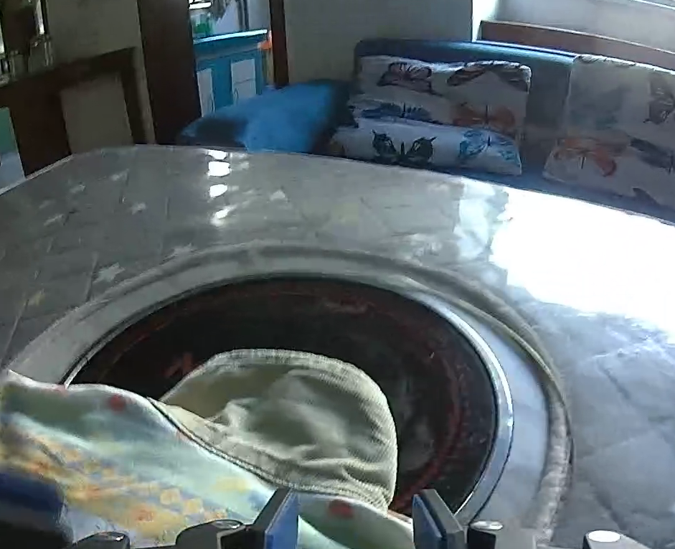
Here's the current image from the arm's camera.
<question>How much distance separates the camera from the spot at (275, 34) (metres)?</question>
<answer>2.188 metres</answer>
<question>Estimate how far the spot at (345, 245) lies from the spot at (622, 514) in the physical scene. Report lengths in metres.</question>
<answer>0.271 metres</answer>
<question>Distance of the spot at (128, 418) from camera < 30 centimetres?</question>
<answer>yes</answer>
